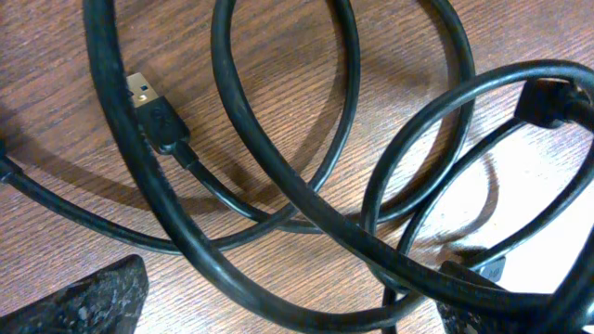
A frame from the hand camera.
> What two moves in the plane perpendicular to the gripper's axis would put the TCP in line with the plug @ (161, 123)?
To center the plug @ (161, 123) on the tool axis, the gripper moves 52 millimeters left and 36 millimeters up.
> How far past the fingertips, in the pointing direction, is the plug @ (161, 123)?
Around 41 millimeters forward.
